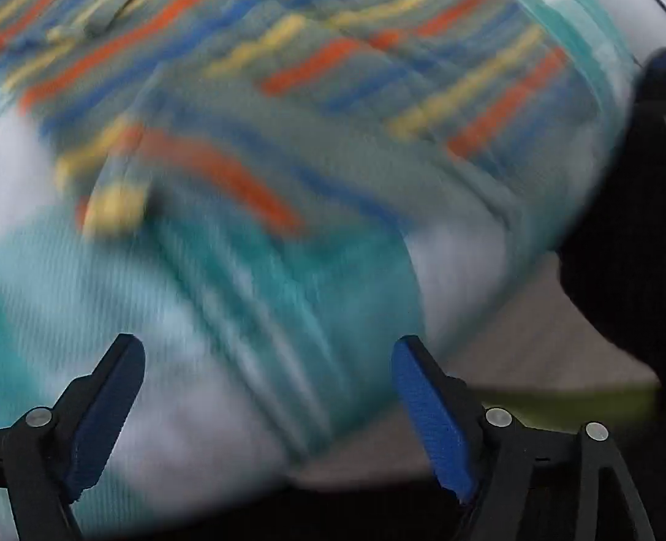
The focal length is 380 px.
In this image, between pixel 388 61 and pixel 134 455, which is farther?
pixel 388 61

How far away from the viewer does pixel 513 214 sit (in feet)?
0.616

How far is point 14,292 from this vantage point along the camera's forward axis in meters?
0.118

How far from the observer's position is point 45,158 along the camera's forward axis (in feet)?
0.435

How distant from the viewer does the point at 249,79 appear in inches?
6.22

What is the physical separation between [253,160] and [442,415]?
122mm

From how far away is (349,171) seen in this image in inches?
6.26

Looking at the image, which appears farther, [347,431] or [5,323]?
[347,431]

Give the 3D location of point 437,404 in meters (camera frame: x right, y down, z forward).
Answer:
(0.026, 0.032, 0.086)

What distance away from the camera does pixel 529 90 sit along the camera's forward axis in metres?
0.222

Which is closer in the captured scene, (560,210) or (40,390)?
(40,390)

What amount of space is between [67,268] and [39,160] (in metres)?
0.058

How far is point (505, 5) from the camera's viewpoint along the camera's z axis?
24.5 centimetres

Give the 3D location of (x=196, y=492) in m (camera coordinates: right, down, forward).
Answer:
(-0.063, 0.115, 0.159)

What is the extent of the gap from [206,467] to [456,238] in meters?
0.166

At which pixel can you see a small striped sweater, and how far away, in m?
(271, 35), 0.164 m

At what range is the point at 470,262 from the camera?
0.199m

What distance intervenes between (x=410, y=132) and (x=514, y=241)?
9.7 centimetres
